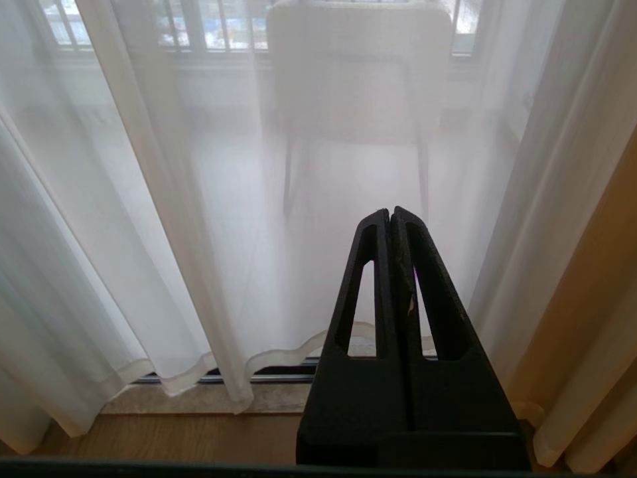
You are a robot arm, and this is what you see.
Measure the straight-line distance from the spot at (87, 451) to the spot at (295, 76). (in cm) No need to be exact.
104 centimetres
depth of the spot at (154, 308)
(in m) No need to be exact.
0.97 metres
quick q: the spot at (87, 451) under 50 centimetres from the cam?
no
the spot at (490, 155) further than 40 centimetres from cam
yes
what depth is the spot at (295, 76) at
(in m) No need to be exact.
0.60 metres
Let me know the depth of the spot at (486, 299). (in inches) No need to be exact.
35 inches
